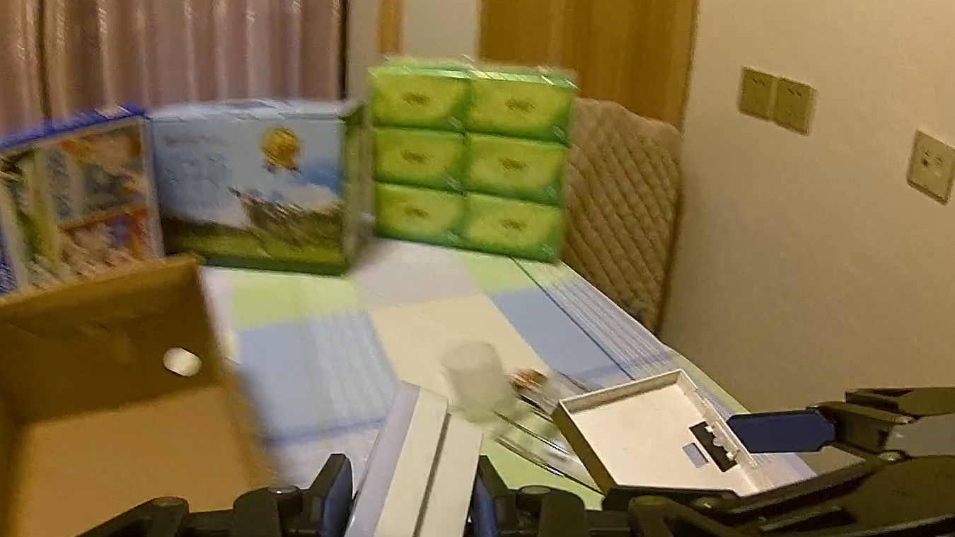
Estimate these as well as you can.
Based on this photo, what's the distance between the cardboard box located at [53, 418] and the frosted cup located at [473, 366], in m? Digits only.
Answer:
0.395
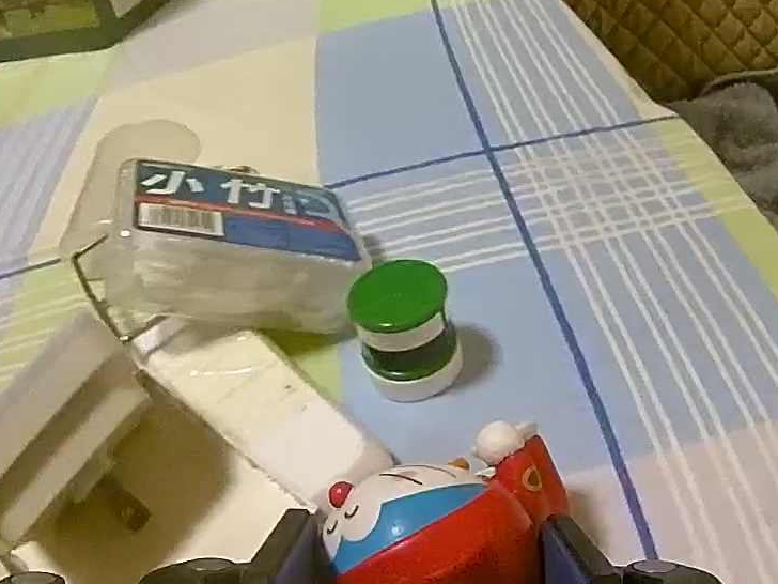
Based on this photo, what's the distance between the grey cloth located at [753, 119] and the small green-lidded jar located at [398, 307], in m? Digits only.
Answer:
0.603
